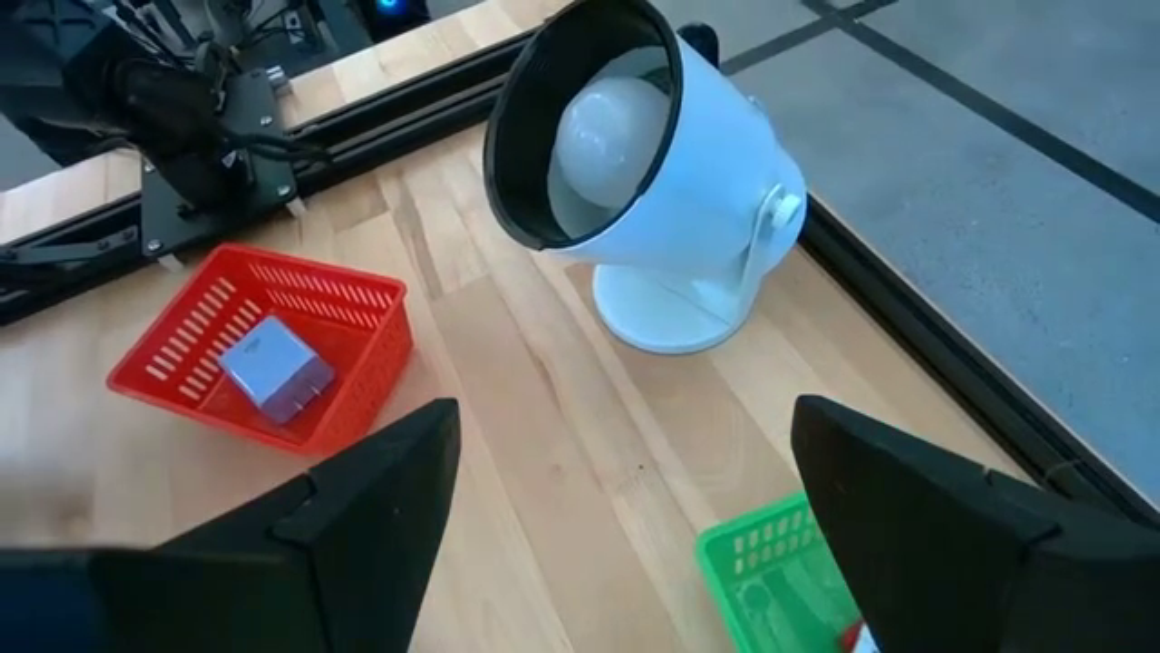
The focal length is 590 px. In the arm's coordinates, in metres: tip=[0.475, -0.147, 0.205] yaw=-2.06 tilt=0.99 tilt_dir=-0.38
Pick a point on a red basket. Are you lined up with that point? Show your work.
Red basket: pixel (368, 369)
Going straight down, the gripper lands at: (671, 619)
Offset right in the image ≈ -0.158 m
Offset up in the image ≈ 0.123 m
Image right, in the arm's axes = (cos(yaw), sin(yaw)) = (cos(-2.06), sin(-2.06)) = (-0.470, -0.883)
Image up, in the arm's axes = (-sin(yaw), cos(yaw)) = (0.883, -0.470)
Move = offset right × image right + offset up × image up = -0.158 × (-0.470, -0.883) + 0.123 × (0.883, -0.470) = (0.183, 0.082) m
Target = tip + move = (0.475, -0.147) + (0.183, 0.082) = (0.658, -0.065) m
Length of the move = √(0.183² + 0.082²) = 0.201 m
Lined up (within 0.02 m)? 0.201 ≥ 0.02, so no
